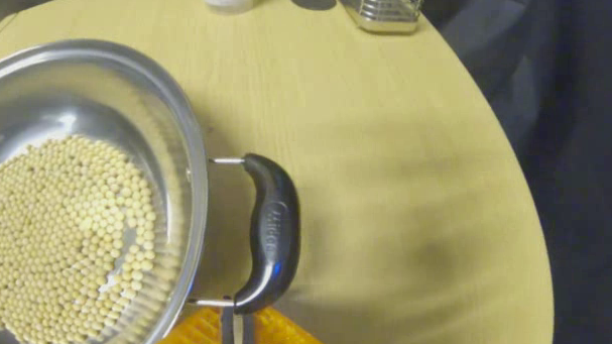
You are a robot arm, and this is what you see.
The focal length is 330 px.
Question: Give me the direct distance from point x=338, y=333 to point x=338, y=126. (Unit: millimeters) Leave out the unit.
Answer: 177

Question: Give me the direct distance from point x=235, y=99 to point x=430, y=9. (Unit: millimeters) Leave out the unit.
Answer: 530

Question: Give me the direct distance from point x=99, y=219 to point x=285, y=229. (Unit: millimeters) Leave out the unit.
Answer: 146

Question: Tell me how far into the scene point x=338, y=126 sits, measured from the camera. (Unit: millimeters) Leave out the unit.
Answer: 265

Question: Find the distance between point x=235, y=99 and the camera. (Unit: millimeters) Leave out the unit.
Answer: 269

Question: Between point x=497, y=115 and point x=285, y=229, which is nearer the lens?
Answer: point x=285, y=229

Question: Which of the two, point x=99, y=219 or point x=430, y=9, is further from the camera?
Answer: point x=430, y=9

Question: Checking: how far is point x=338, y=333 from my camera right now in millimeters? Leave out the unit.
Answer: 186

